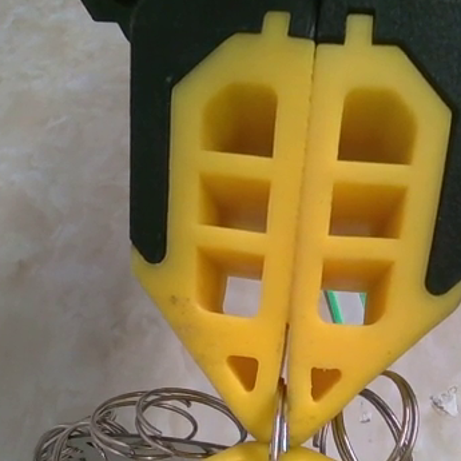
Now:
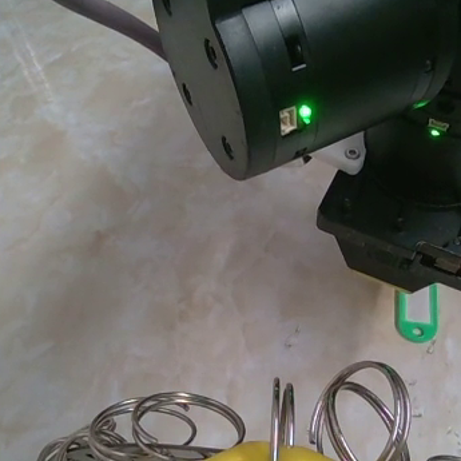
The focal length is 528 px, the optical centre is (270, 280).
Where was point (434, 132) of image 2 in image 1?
moved
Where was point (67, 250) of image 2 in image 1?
out of view
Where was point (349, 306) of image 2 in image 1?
hidden
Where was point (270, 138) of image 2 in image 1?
moved
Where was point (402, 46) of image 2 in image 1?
moved
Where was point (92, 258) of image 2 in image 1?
[16, 290]
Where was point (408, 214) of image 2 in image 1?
moved
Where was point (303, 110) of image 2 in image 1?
moved
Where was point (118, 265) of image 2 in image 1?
[44, 295]
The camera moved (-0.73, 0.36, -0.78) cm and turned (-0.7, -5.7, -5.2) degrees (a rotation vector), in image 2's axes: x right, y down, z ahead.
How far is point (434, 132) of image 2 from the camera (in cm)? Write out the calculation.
Match in image 1: it moved, so can't triangulate
Estimated depth ~ 17.4 cm
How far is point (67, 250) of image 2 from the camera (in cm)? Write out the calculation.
Match in image 1: out of view, so can't triangulate
Estimated depth ~ 35.2 cm
